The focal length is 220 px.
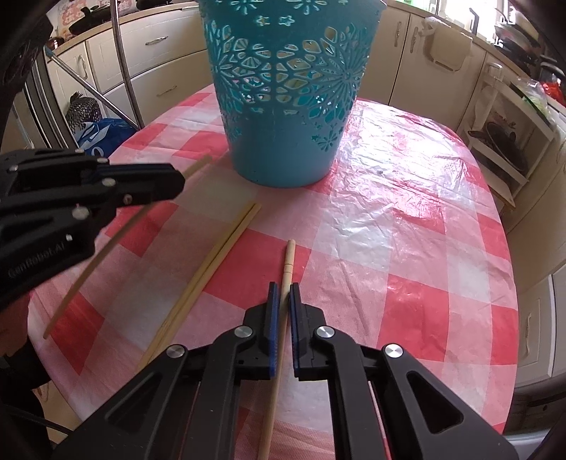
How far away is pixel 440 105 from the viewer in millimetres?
680

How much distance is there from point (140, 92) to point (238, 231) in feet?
3.910

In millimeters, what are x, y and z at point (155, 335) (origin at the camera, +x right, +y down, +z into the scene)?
(-81, 62, 109)

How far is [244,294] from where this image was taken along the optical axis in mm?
130

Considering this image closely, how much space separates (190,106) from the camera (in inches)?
10.69

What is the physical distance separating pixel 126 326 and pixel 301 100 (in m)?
0.183

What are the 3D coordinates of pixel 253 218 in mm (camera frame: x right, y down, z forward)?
(-23, -14, 162)

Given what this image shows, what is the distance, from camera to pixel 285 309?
0.117m

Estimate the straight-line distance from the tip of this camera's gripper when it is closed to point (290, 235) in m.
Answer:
0.046

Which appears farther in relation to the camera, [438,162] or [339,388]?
[438,162]

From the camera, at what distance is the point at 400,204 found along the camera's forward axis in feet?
0.578

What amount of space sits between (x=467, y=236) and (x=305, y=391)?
19.7cm

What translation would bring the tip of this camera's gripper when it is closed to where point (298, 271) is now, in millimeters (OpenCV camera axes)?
(8, -14, 11)

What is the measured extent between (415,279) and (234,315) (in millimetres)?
127

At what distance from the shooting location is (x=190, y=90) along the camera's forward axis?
1.044m

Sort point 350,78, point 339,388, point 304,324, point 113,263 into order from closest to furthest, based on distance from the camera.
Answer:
point 339,388, point 304,324, point 350,78, point 113,263

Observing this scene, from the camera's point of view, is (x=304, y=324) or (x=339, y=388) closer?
(x=339, y=388)

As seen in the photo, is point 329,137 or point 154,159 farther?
point 154,159

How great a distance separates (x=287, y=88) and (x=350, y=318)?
0.141 metres

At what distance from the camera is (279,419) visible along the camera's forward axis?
3.46 inches

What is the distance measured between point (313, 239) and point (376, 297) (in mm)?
60

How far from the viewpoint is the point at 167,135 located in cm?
22.8

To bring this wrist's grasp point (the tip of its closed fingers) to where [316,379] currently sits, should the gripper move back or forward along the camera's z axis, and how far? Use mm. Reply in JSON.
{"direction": "back", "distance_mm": 62}

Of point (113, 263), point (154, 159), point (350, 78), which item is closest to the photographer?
point (350, 78)

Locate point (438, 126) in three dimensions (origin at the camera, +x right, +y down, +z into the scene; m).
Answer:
(0.274, -0.198, 0.279)

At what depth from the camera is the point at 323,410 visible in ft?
0.297

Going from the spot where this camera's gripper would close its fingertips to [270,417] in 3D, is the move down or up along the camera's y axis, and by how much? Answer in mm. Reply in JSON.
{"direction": "down", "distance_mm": 61}
